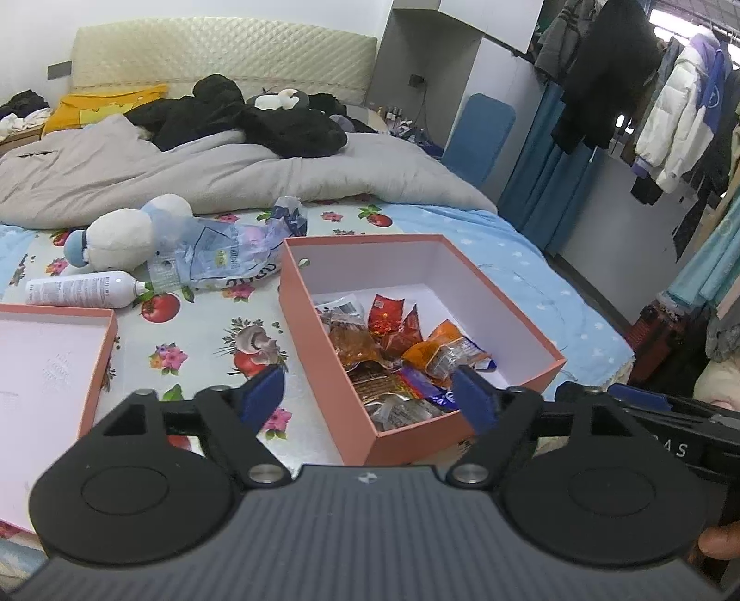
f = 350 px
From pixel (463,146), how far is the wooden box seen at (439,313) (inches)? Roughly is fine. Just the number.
not in this picture
At which pixel can you see an open pink box, and how far away, in inches?
(467,319), 24 inches
